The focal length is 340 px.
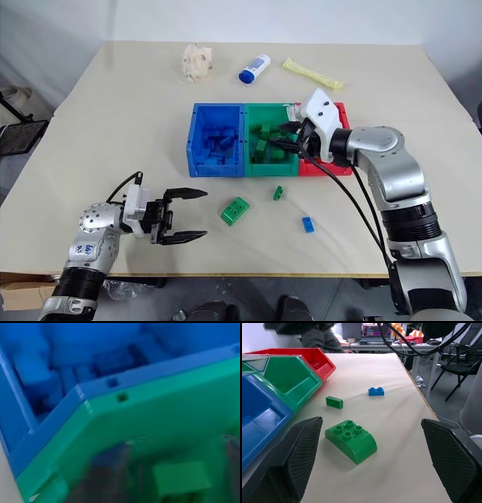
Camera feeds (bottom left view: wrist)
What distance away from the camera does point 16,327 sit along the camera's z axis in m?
0.246

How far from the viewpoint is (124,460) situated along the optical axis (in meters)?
0.091

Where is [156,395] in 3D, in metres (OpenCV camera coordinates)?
(0.019, -0.009, 0.173)

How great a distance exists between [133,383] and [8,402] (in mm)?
81

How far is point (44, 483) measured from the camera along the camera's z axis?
0.173 meters

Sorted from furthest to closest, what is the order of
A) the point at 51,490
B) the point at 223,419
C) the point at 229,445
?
1. the point at 223,419
2. the point at 51,490
3. the point at 229,445

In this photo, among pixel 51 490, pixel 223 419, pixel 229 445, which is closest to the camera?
pixel 229 445

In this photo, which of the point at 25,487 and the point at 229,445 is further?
the point at 25,487

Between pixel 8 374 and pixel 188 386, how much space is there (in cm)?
10.9

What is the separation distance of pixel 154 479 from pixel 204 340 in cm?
13.4

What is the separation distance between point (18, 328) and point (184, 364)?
12.4 cm

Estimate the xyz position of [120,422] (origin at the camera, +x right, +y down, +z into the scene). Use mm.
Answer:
(1, 5, 172)

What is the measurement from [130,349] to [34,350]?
0.280 feet

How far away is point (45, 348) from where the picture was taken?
269 millimetres

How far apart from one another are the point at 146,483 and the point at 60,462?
0.064m

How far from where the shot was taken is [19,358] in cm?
24.0

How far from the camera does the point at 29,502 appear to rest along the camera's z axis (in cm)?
17.8

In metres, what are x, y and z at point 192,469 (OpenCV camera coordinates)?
(0.043, 0.034, 0.197)

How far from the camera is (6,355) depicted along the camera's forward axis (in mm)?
247

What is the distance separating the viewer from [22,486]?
183mm

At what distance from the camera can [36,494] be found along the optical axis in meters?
0.177

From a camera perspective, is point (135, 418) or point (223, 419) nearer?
point (135, 418)
